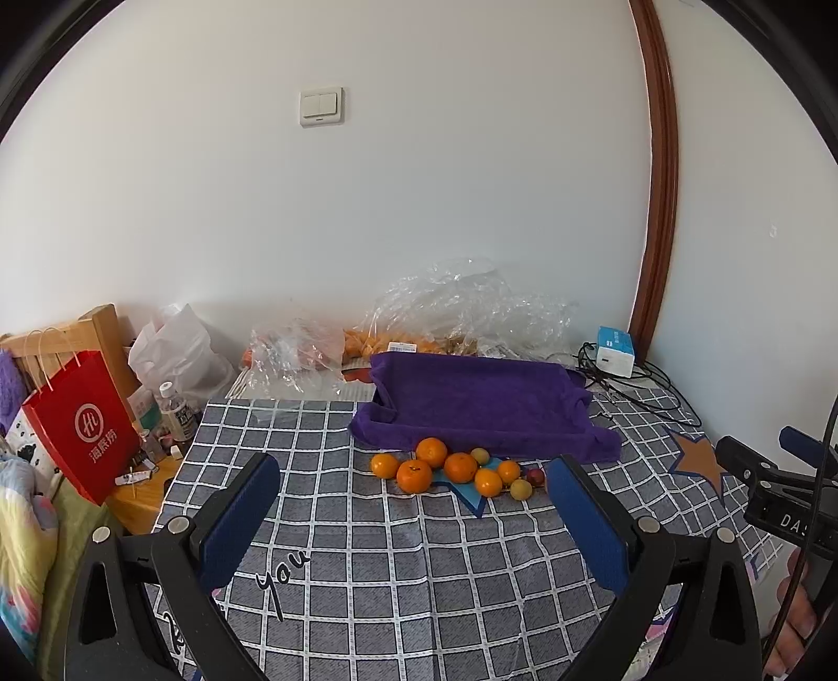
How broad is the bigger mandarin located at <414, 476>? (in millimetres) 41
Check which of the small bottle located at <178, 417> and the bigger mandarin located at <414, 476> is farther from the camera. small bottle
